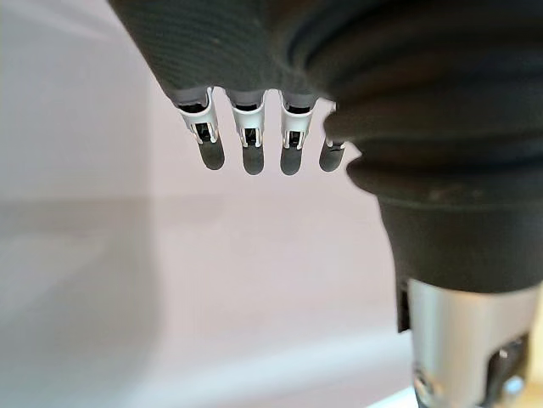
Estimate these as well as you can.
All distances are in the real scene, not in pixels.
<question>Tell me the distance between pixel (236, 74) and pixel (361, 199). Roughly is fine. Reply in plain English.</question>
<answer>The real-world distance between pixel (236, 74) and pixel (361, 199) is approximately 53 cm.</answer>
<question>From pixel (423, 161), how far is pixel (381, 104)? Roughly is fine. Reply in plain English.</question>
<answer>In the real scene, pixel (423, 161) and pixel (381, 104) are separated by 2 cm, point to point.</answer>
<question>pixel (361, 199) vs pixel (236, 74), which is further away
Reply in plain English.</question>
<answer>Of the two, pixel (361, 199) and pixel (236, 74), the farther is pixel (361, 199).</answer>
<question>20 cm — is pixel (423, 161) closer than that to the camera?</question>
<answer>yes</answer>
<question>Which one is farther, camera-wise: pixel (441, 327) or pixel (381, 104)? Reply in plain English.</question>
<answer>Comparing pixel (441, 327) with pixel (381, 104), the object at greater depth is pixel (441, 327).</answer>
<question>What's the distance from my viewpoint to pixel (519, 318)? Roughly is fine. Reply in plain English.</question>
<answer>From where the picture was taken, pixel (519, 318) is about 7 cm away.</answer>
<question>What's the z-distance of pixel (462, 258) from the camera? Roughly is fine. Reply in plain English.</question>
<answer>The estimated depth of pixel (462, 258) from the camera is 7 cm.</answer>
